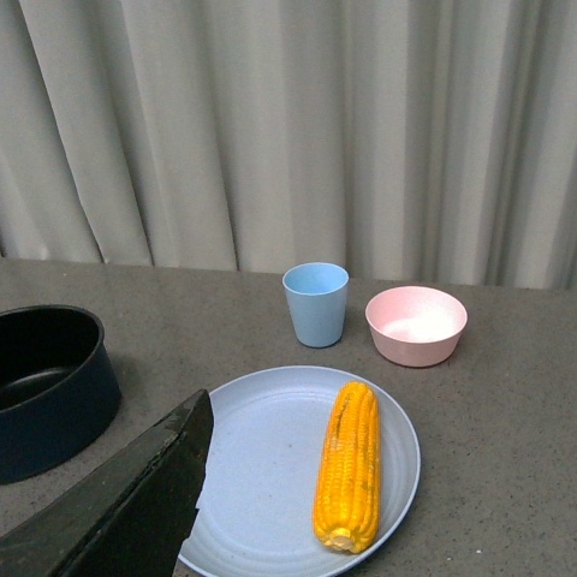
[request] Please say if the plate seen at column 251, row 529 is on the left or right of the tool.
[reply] left
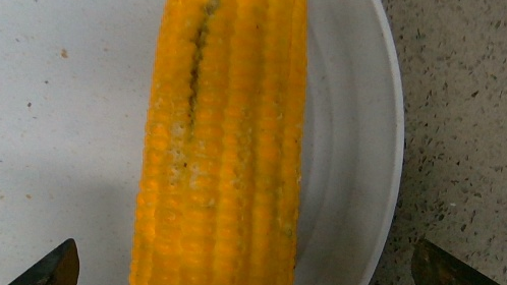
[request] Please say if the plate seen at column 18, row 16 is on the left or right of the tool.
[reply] left
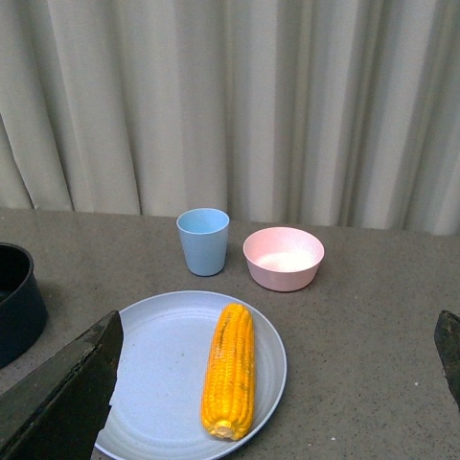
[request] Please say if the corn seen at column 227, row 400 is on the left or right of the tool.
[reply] left
